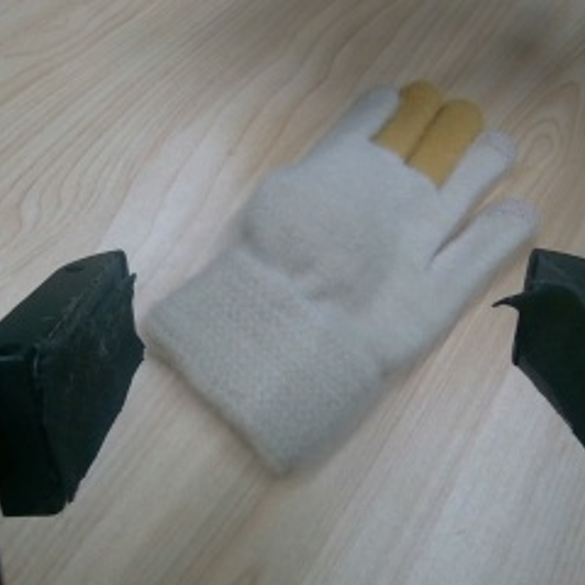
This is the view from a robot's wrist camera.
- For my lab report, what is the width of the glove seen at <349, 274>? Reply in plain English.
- Maybe 9.0 cm.
